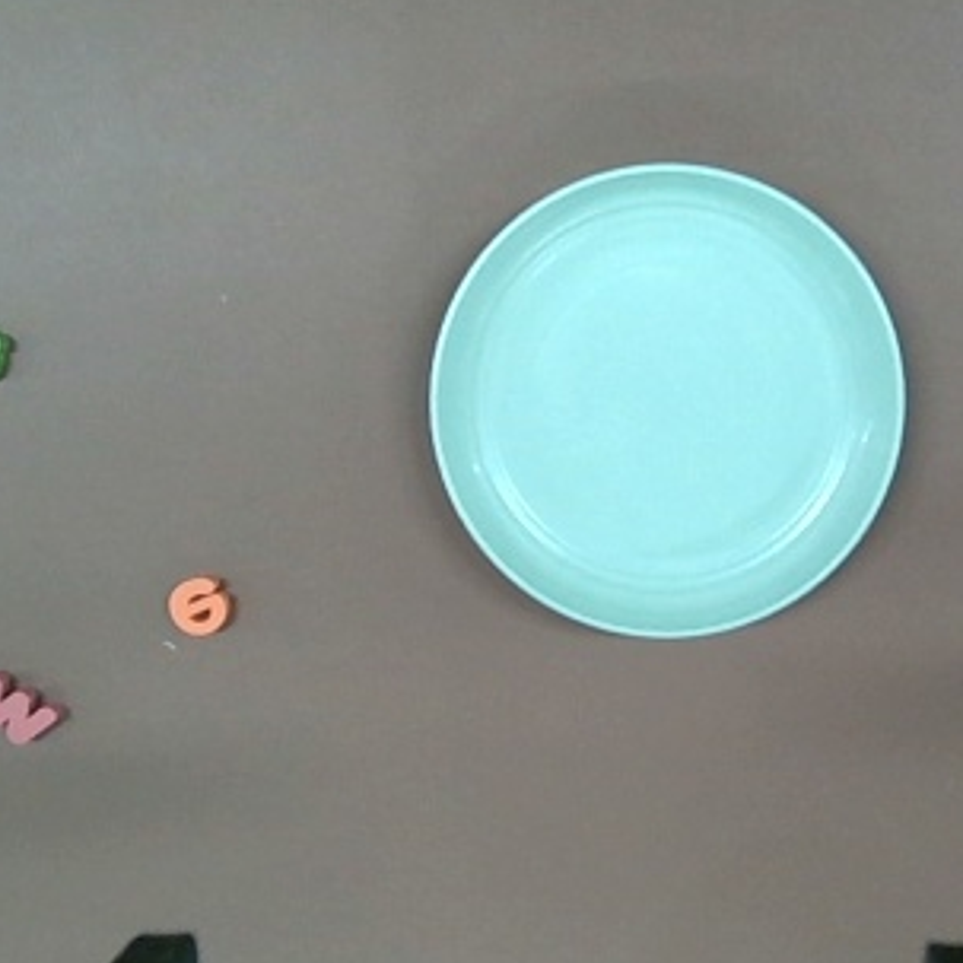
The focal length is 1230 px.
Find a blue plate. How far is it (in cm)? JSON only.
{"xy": [669, 382], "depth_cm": 53.3}
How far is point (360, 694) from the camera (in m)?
0.566
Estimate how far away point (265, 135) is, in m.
0.516
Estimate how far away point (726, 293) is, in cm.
52.5
